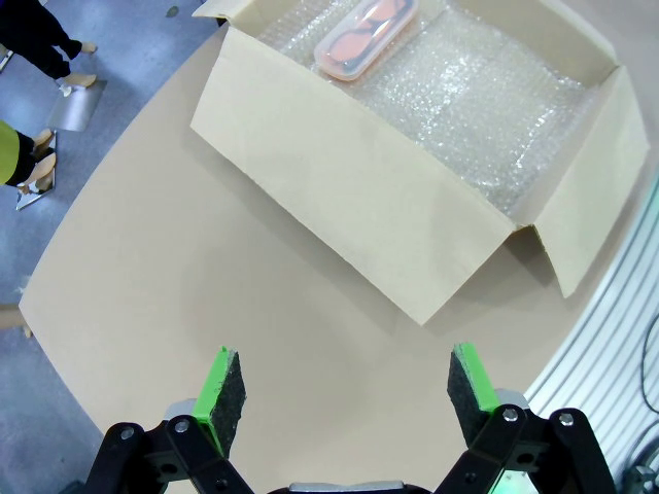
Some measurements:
[request] What depth would a depth sensor at the camera report for pixel 455,431 (cm)? Answer in a sentence.
[reply] It's about 35.9 centimeters away.
[request] What's farther from the viewpoint: pixel 326,220 or pixel 33,177? Tell me briefly.
[reply] Pixel 33,177, by depth.
[request] In the actual world, pixel 267,195 is how far from pixel 527,207 (cm)? Tell me briefly.
[reply] Around 27.7 centimeters.
[request] Using depth, how far is pixel 645,244 from pixel 326,220 (cm)? Tell me briefly.
[reply] roughly 40.4 centimeters
[request] Give me the range from the camera to pixel 527,207. Measure in cm. Tell me briefly.
[reply] Roughly 31.9 centimeters from the viewpoint.
